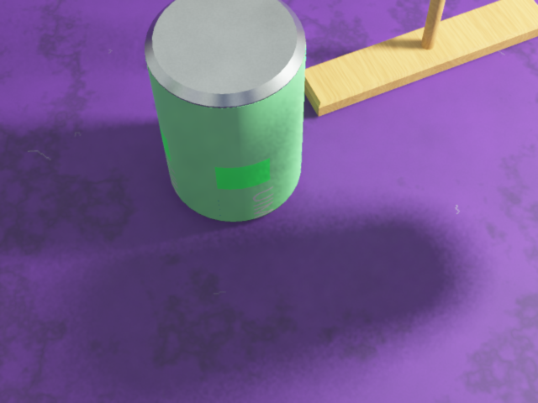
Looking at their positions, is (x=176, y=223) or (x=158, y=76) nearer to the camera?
(x=158, y=76)

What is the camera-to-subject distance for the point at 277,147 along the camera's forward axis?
40.4cm

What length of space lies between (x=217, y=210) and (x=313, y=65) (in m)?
0.126

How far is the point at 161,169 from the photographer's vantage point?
47.3 centimetres

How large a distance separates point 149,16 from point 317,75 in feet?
0.401

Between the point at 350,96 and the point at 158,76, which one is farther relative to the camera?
the point at 350,96

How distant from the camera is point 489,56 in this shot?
20.20 inches

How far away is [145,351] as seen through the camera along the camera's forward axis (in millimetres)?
416

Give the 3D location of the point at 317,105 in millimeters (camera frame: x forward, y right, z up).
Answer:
(482, 28, 56)

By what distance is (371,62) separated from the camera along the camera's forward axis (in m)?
0.496

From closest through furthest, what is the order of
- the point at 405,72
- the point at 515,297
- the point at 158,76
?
1. the point at 158,76
2. the point at 515,297
3. the point at 405,72

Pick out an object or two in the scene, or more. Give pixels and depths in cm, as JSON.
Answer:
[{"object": "can", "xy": [229, 102], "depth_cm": 36.2}]

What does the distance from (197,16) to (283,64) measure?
0.049 meters

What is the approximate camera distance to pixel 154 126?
488mm

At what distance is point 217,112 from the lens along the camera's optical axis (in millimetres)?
366

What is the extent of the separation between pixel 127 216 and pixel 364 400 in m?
0.162

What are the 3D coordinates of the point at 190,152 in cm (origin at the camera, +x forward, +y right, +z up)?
(40.0, -3.8, 2.4)

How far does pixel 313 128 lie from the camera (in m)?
0.486
